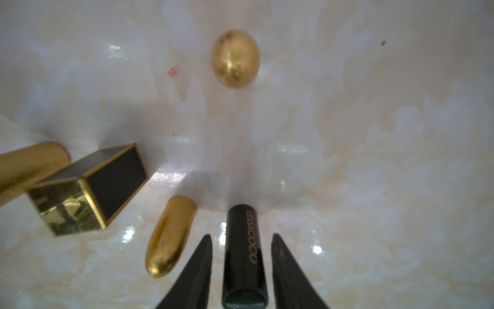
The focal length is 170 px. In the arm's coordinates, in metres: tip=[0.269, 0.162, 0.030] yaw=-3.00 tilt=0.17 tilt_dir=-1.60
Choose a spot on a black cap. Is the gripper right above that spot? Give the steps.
Black cap: at (243, 249)
Going straight down, the gripper lands at: (242, 246)
Error right in the picture ~ 0.000 m
Error up in the picture ~ 0.008 m
Picture right, in the arm's axes = (cos(yaw), sin(yaw)) = (cos(-3.00), sin(-3.00)) = (-0.990, -0.141)
Picture up, in the arm's axes = (-sin(yaw), cos(yaw)) = (0.141, -0.990)
Move = error right * picture right + error up * picture up = 0.000 * (-0.990, -0.141) + 0.008 * (0.141, -0.990) = (0.001, -0.008) m
Goal = tip + move = (0.269, 0.162) + (0.001, -0.008) = (0.270, 0.154) m
Length of the move = sqrt(0.001**2 + (-0.008)**2) = 0.008 m
Lined up (within 0.02 m)? 0.008 < 0.02, so yes
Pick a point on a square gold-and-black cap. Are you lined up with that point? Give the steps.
Square gold-and-black cap: at (88, 187)
Going straight down, the gripper lands at: (242, 246)
Error right in the picture ~ -0.060 m
Error up in the picture ~ 0.043 m
Picture right, in the arm's axes = (cos(yaw), sin(yaw)) = (cos(-3.00), sin(-3.00)) = (-0.990, -0.141)
Picture up, in the arm's axes = (-sin(yaw), cos(yaw)) = (0.141, -0.990)
Move = error right * picture right + error up * picture up = -0.060 * (-0.990, -0.141) + 0.043 * (0.141, -0.990) = (0.065, -0.034) m
Goal = tip + move = (0.269, 0.162) + (0.065, -0.034) = (0.334, 0.128) m
Length of the move = sqrt(0.065**2 + (-0.034)**2) = 0.073 m
Lined up (within 0.02 m)? 0.073 >= 0.02, so no
